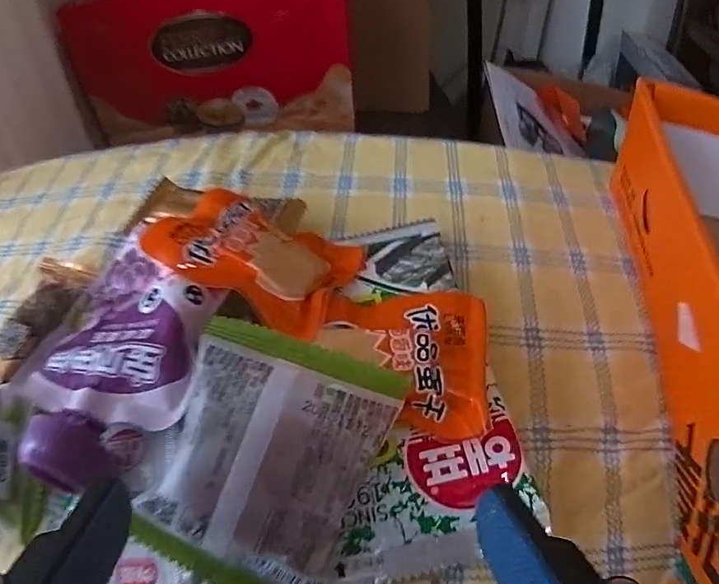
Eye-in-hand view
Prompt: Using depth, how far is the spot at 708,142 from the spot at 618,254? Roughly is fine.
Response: around 86 mm

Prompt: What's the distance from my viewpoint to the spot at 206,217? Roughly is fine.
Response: around 204 mm

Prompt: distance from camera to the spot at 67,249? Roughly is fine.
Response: around 243 mm

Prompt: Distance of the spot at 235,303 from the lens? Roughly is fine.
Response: around 183 mm

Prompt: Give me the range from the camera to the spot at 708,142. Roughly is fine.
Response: around 216 mm

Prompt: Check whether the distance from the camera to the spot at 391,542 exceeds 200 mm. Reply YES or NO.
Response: NO

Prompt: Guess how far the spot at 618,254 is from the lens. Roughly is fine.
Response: around 232 mm

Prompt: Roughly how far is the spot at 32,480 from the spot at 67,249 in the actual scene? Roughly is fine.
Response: around 136 mm

